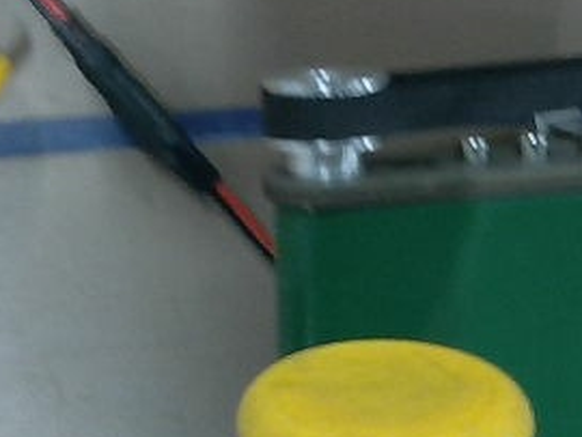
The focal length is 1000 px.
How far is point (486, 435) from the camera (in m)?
0.122
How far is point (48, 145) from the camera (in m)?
0.267
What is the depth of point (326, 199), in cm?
20.7
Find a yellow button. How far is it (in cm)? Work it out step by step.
Pixel: (380, 425)
Endpoints: (238, 424), (533, 424)
Span in pixels = 533 - 238 = 295 px
True span ≈ 3.8 cm
Distance = focal length × true span / span in pixels = 1000 × 3.8 / 295 = 12.9 cm
